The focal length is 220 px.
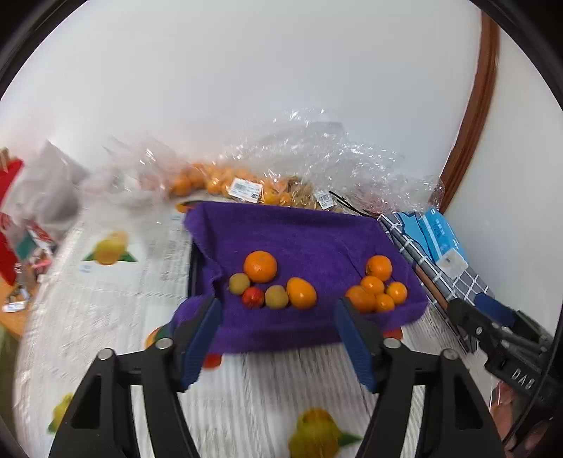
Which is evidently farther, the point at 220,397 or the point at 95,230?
the point at 95,230

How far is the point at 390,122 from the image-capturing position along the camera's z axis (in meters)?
0.441

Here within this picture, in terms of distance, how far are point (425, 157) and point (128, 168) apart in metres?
0.738

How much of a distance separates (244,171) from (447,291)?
1.455ft

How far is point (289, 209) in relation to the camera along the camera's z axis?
35.6 cm

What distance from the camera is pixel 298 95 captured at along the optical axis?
1.256 feet

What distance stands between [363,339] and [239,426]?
6.29 inches

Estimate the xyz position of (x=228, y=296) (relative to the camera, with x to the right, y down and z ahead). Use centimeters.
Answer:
(-5.8, 6.1, 24.2)

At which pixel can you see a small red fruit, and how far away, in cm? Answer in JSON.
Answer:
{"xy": [252, 297], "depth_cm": 23.2}

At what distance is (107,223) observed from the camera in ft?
0.897

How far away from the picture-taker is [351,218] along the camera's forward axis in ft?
1.278

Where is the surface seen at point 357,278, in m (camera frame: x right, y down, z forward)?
(0.120, 0.053, 0.314)

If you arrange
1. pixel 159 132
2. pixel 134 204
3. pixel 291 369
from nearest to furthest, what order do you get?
pixel 291 369
pixel 134 204
pixel 159 132

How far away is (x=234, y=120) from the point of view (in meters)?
0.395

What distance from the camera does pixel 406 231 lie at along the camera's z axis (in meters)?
0.383

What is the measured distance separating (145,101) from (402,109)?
61.9 centimetres

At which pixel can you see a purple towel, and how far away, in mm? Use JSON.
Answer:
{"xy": [303, 229], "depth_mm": 372}

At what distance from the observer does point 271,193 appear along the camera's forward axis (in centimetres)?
39.3

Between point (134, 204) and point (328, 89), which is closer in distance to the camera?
point (134, 204)
